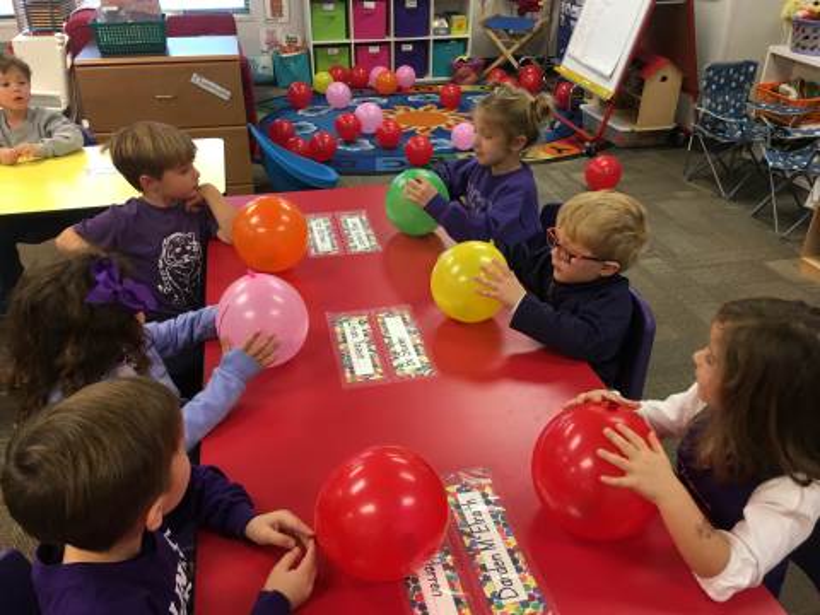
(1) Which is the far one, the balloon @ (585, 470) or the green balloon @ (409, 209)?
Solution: The green balloon is further.
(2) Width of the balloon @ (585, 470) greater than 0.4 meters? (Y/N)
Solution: N
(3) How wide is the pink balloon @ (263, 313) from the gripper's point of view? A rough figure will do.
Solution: Close to 0.2 meters.
